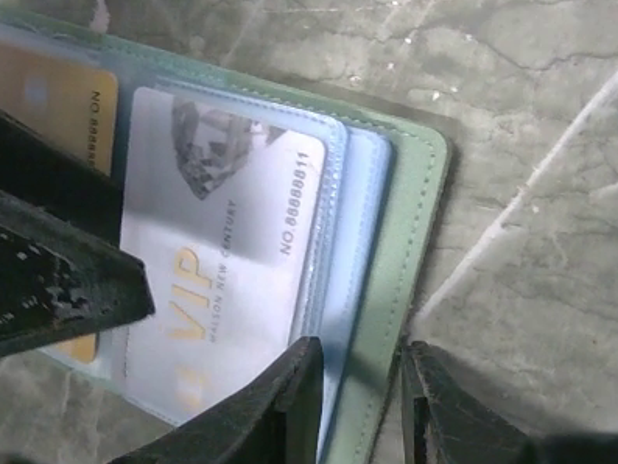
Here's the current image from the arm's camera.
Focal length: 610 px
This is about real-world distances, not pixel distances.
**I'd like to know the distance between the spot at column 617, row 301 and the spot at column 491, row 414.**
5.1cm or so.

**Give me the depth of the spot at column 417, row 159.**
Somewhere near 13.8cm.

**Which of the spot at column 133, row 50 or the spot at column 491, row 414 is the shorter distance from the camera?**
It's the spot at column 491, row 414.

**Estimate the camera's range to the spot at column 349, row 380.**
Depth: 15.3cm.

